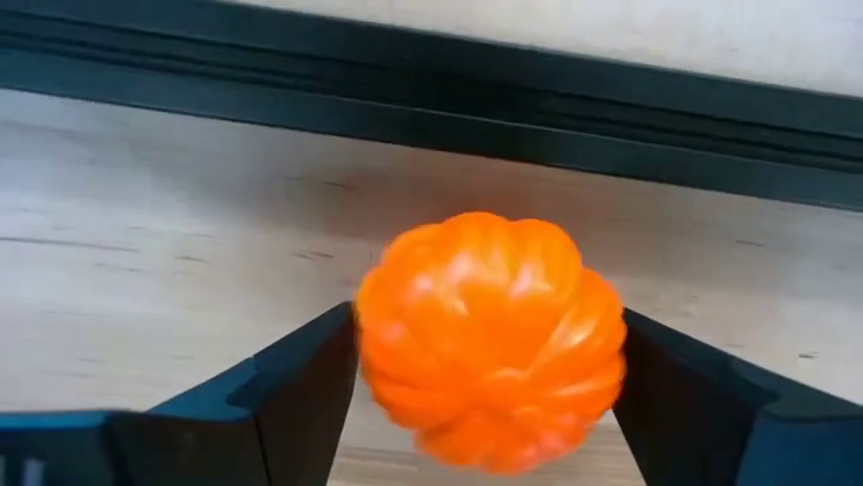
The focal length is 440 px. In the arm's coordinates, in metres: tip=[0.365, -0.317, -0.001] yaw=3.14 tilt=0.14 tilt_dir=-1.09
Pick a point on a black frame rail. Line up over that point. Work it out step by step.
Black frame rail: at (445, 93)
Where the gripper would land: (481, 320)
Gap right in the image ≈ -0.009 m
Gap up in the image ≈ 0.053 m
Image right, in the arm's axes = (cos(yaw), sin(yaw)) = (cos(3.14), sin(3.14)) = (-1.000, 0.002)
Image up, in the arm's axes = (-sin(yaw), cos(yaw)) = (-0.002, -1.000)
Move = gap right × image right + gap up × image up = -0.009 × (-1.000, 0.002) + 0.053 × (-0.002, -1.000) = (0.009, -0.053) m
New position = tip + move = (0.365, -0.317) + (0.009, -0.053) = (0.374, -0.370) m
Length of the move = √(0.009² + (-0.053)²) = 0.054 m
Already lined up (within 0.02 m)? 0.054 ≥ 0.02, so no
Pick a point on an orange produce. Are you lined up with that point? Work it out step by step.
Orange produce: at (487, 336)
Where the gripper would land: (481, 320)
Gap right in the image ≈ 0.000 m
Gap up in the image ≈ 0.010 m (measured in the arm's xy plane; from this camera angle, the point appears below the landing spot)
Image right, in the arm's axes = (cos(yaw), sin(yaw)) = (cos(3.14), sin(3.14)) = (-1.000, 0.002)
Image up, in the arm's axes = (-sin(yaw), cos(yaw)) = (-0.002, -1.000)
Move = gap right × image right + gap up × image up = 0.000 × (-1.000, 0.002) + 0.010 × (-0.002, -1.000) = (0.000, -0.010) m
New position = tip + move = (0.365, -0.317) + (0.000, -0.010) = (0.365, -0.327) m
Length of the move = √(0.000² + (-0.010)²) = 0.010 m
Lined up (within 0.02 m)? 0.010 < 0.02, so yes
